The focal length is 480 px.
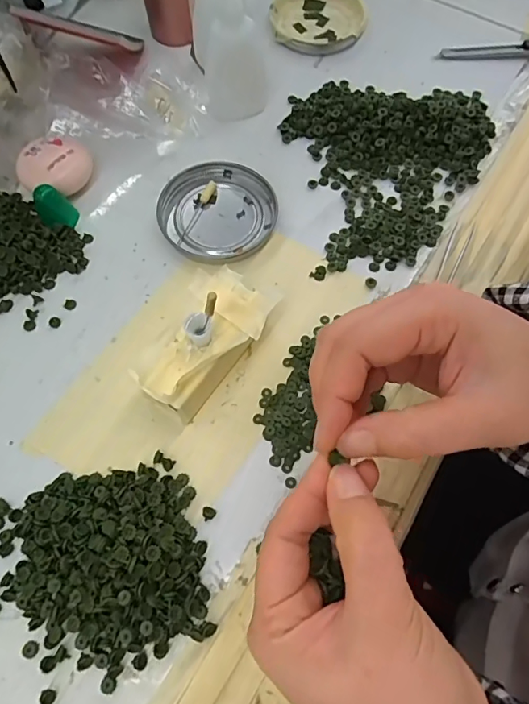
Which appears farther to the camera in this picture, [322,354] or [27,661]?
[27,661]

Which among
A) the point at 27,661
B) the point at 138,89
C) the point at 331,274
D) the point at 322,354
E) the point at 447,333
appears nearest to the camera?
the point at 447,333

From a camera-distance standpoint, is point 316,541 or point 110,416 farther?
point 110,416

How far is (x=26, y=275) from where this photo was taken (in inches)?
11.98

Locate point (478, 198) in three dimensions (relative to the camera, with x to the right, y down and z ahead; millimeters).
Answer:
(149, -107, 328)

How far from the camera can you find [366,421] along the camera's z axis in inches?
7.46

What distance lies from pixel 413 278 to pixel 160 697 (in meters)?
0.268

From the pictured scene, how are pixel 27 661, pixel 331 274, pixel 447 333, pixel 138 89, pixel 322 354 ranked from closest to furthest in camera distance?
pixel 447 333
pixel 322 354
pixel 27 661
pixel 331 274
pixel 138 89

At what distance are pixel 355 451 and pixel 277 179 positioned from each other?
22.0 cm

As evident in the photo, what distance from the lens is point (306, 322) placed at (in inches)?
11.71

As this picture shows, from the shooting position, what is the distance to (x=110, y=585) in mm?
231

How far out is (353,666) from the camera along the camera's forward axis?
16.2cm

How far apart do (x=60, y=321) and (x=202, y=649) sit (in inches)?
7.86

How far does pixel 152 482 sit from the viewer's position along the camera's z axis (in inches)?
10.03

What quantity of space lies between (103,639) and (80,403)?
0.122m

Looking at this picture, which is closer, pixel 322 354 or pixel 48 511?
pixel 322 354

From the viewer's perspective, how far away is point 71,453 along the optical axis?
10.56 inches

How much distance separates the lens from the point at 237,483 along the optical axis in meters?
0.263

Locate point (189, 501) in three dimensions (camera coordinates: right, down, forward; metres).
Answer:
(-0.040, 0.080, 0.257)

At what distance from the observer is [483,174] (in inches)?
13.29

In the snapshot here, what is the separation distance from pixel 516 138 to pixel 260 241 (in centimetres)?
21.2

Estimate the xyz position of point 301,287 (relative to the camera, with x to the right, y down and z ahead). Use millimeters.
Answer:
(24, -41, 306)

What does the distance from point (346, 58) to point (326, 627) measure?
0.403 m
